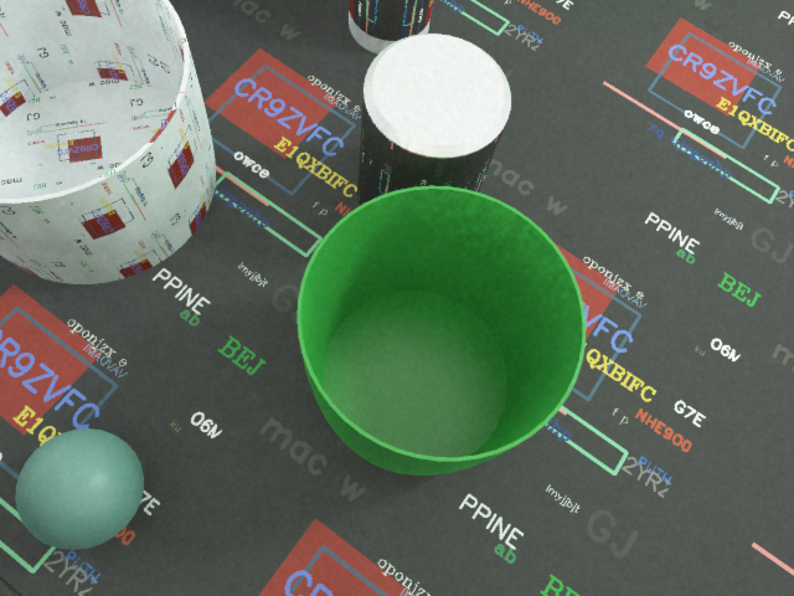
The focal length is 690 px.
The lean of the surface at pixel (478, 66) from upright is 90°.
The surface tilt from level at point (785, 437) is 0°.
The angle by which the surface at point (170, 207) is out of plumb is 2°.
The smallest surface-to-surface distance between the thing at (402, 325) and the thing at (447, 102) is 2.1cm.
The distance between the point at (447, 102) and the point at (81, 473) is 24.4cm.
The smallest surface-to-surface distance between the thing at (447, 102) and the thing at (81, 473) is 18.4cm.
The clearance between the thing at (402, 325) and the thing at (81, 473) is 9.3cm.
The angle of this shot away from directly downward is 21°.
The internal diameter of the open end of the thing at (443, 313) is 12.0cm.
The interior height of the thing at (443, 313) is 10.7cm.
